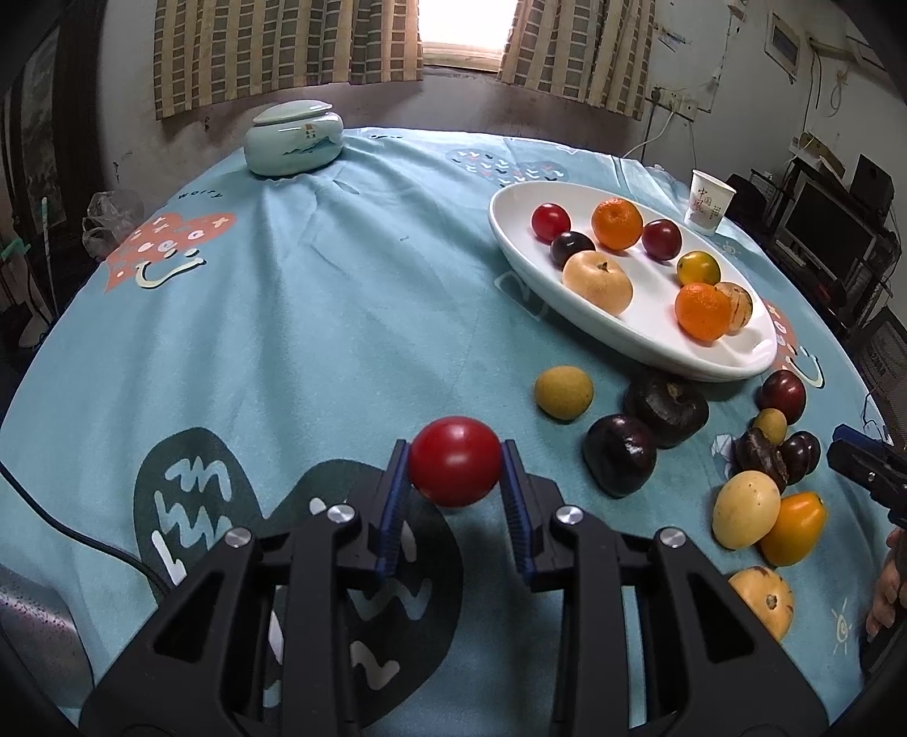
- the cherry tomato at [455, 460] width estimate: 3 cm.
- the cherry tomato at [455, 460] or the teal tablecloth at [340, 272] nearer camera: The cherry tomato.
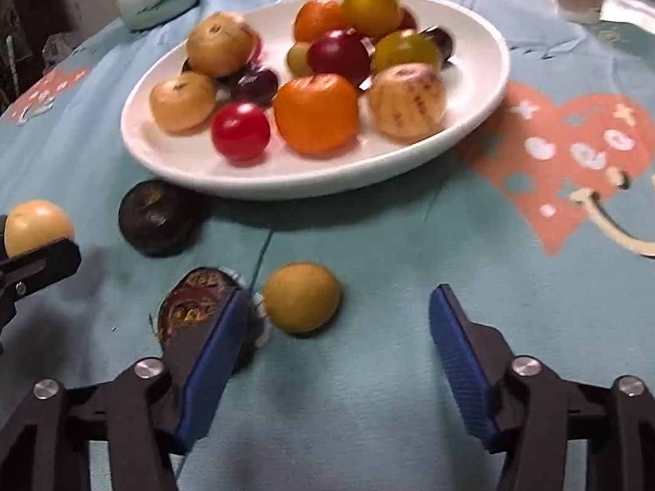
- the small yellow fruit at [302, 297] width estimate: 3 cm.
